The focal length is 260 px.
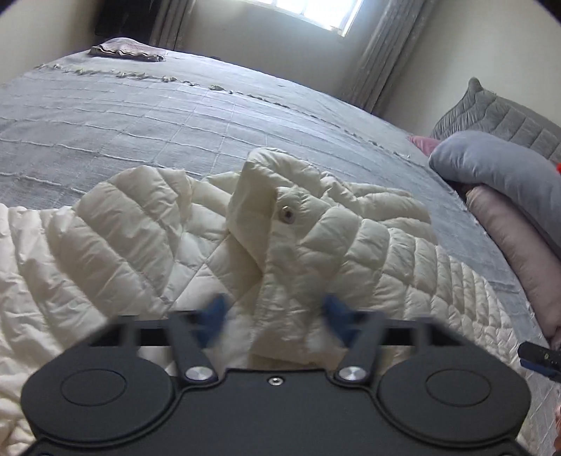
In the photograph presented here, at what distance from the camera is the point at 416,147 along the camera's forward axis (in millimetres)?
1134

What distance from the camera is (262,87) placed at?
790 mm

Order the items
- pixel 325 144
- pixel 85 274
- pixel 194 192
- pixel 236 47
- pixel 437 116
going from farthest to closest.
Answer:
pixel 236 47 → pixel 437 116 → pixel 325 144 → pixel 194 192 → pixel 85 274

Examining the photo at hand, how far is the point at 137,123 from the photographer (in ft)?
1.07

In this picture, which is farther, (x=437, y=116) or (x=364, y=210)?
(x=437, y=116)

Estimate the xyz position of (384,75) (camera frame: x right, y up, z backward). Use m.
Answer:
(0.994, 1.460, -1.861)

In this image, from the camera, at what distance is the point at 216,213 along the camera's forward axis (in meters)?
0.22

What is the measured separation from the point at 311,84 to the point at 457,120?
131.7 centimetres

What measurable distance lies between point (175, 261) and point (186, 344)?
0.355ft

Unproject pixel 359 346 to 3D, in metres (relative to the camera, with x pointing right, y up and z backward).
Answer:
(0.026, -0.034, -0.072)

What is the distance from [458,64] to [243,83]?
180.3 cm

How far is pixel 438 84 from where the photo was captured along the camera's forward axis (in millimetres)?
1498

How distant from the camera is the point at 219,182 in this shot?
25.8 centimetres

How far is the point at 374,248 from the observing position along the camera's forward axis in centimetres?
18.3

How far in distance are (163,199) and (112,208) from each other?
0.04 metres

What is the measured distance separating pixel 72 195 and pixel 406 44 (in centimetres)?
268.3

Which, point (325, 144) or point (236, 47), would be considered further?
point (236, 47)

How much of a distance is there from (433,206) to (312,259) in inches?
21.34

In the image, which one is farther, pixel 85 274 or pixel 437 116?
pixel 437 116

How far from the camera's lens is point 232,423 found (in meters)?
0.04

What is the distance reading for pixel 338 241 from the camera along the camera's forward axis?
0.17 meters

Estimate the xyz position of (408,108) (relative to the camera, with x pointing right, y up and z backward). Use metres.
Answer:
(1.174, 1.131, -1.855)

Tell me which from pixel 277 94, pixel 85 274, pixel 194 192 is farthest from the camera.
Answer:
pixel 277 94
